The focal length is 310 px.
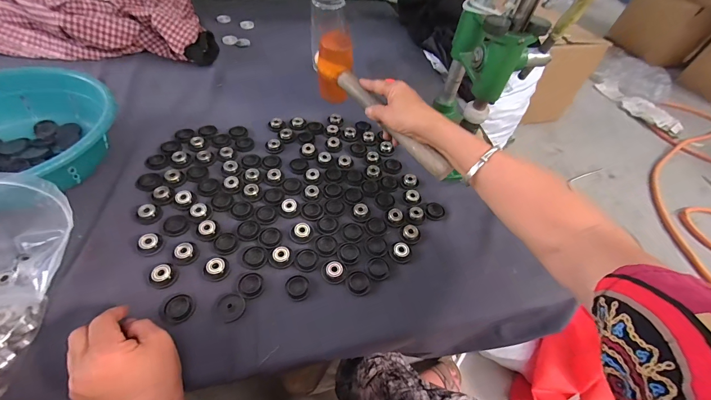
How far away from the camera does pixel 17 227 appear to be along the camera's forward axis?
0.39 metres

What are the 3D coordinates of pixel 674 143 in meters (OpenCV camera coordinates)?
(1.598, -0.283, 1.567)

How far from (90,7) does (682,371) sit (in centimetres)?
98.7

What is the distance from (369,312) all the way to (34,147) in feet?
1.90

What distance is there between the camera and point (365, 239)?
0.45 m

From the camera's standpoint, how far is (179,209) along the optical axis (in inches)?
17.97

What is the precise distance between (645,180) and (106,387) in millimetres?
1781

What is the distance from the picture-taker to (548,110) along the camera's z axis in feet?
5.12

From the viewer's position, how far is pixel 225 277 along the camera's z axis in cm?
40.2

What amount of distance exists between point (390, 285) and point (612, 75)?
223.3 cm

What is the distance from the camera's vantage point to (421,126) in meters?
0.41

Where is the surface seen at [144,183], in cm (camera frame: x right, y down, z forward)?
(-32.2, -2.4, 47.7)

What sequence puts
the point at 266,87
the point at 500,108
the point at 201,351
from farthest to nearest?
the point at 500,108 > the point at 266,87 > the point at 201,351

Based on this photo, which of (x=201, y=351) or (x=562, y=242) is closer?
(x=562, y=242)

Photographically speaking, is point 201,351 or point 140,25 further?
point 140,25

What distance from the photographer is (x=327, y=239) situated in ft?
1.47

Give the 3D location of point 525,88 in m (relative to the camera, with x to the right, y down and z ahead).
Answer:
(0.446, -0.294, 0.823)

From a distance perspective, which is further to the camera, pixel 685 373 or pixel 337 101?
pixel 337 101

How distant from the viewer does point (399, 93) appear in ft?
1.40

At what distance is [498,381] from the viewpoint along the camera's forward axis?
2.654ft

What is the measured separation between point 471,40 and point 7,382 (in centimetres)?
72.3

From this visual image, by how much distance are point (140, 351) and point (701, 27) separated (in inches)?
112.67

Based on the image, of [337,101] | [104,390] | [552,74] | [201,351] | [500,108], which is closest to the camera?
[104,390]
